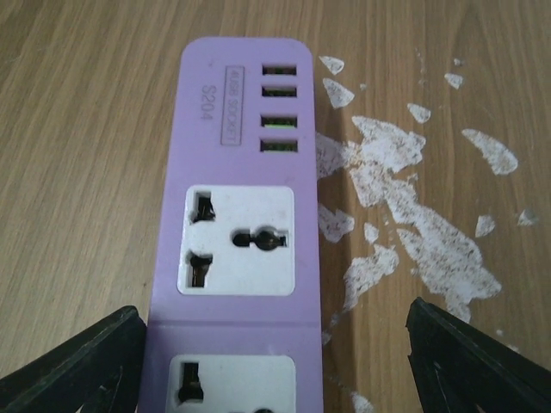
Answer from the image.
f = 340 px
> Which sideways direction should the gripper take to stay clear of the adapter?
right
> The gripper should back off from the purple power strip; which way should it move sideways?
right
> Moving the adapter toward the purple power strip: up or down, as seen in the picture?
up
